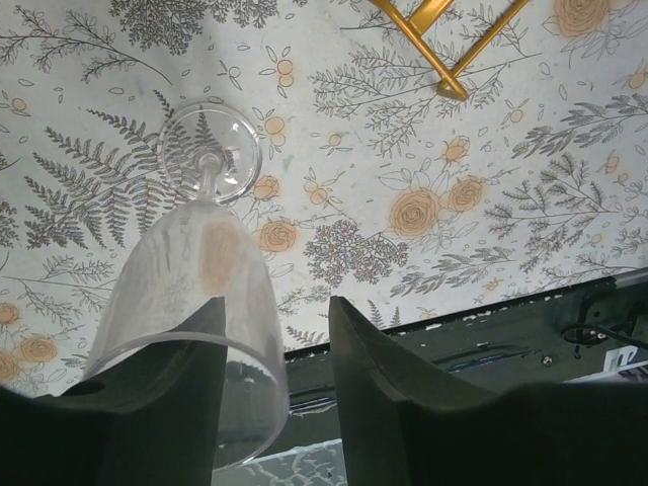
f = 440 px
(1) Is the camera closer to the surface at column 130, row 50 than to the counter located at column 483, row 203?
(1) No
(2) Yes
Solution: 2
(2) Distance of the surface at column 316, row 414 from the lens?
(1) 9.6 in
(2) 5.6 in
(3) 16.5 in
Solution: 3
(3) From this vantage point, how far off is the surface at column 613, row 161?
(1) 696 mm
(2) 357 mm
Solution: 2
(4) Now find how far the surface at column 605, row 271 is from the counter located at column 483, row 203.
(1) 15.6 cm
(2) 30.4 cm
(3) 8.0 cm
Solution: 1
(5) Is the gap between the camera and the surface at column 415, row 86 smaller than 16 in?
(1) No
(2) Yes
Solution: 2
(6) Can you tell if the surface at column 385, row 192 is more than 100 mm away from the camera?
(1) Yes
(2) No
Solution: 1
